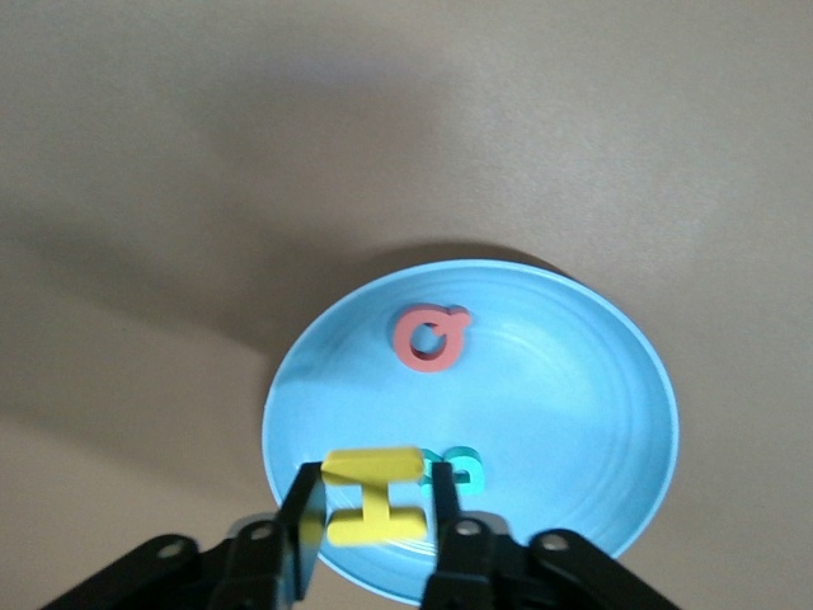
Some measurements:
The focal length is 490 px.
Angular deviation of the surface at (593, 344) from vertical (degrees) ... 69
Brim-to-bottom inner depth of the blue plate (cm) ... 2.2
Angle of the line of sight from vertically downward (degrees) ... 19
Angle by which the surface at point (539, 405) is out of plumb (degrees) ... 90
